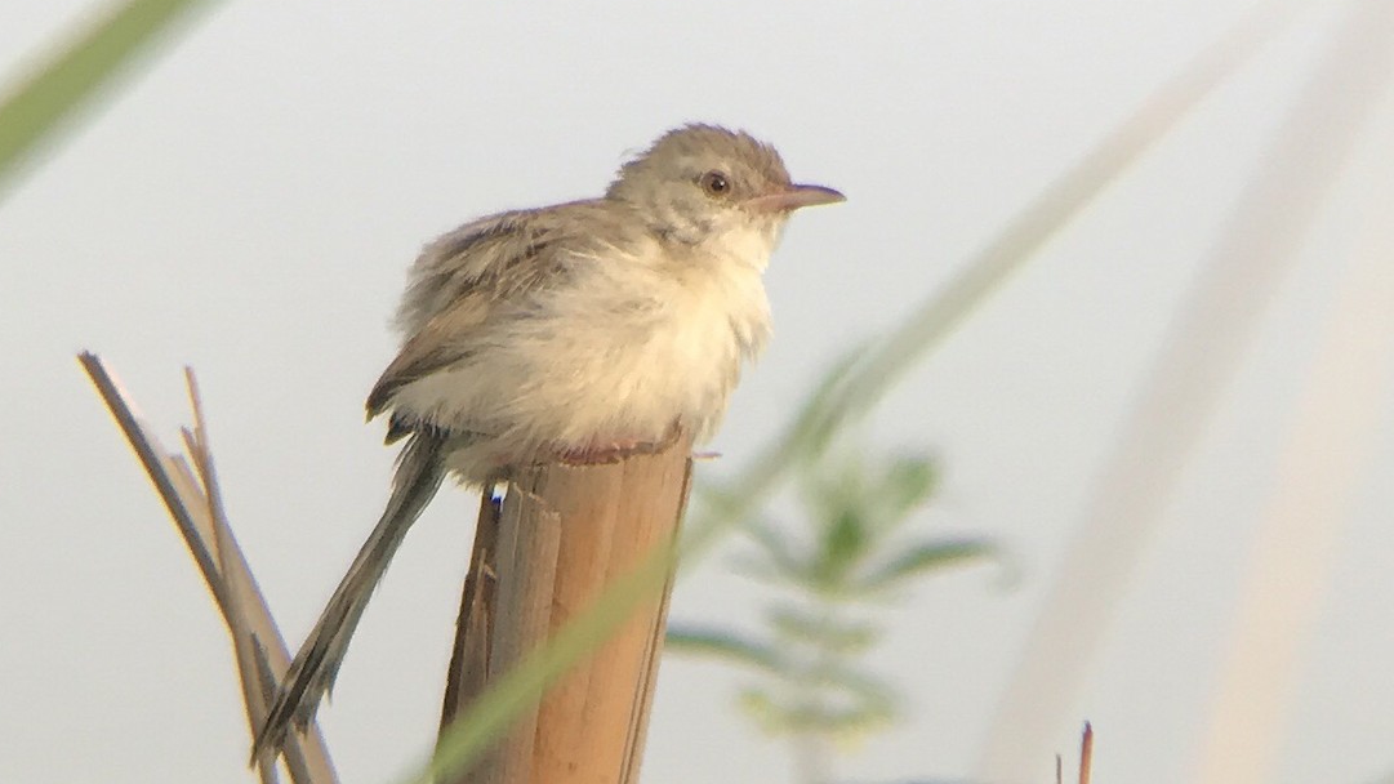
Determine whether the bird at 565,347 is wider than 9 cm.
No
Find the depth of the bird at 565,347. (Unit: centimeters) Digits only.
36.2
